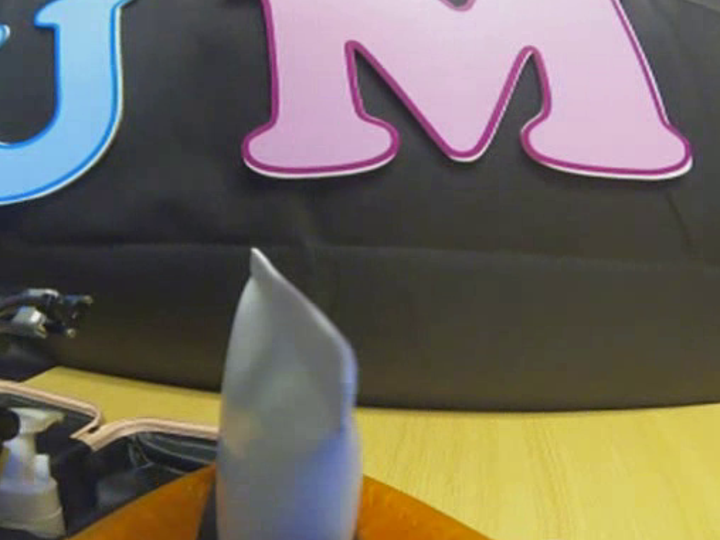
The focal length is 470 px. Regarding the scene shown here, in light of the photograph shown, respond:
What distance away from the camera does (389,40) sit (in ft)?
1.04

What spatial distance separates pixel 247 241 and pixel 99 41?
0.917 feet

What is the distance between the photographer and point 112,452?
1.119ft

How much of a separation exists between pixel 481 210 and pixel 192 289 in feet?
0.90

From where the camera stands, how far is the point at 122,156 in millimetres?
360

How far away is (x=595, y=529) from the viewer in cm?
26.7

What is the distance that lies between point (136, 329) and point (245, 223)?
0.677ft

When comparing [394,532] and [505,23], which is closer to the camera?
[394,532]

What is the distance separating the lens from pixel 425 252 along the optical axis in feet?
1.20

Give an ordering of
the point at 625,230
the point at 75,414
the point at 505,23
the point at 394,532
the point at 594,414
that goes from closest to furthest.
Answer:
the point at 394,532 → the point at 505,23 → the point at 625,230 → the point at 75,414 → the point at 594,414

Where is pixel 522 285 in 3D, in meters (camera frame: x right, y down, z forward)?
(0.140, 0.013, 0.368)

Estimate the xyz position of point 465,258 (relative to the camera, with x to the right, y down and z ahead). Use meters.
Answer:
(0.087, -0.011, 0.364)

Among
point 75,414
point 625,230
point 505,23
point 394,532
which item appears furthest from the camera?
point 75,414

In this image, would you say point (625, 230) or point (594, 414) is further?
point (594, 414)

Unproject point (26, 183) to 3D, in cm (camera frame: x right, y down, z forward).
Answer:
(-33.9, -11.2, 36.5)

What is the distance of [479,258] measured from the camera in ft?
1.19

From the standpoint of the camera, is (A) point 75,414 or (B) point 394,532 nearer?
(B) point 394,532

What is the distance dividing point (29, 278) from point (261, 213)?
1.004ft

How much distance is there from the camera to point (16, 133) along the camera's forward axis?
0.35m

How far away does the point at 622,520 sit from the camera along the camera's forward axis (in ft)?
0.89

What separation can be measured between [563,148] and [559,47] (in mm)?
97

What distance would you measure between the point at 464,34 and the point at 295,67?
0.14 m

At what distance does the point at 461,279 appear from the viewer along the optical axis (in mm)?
372
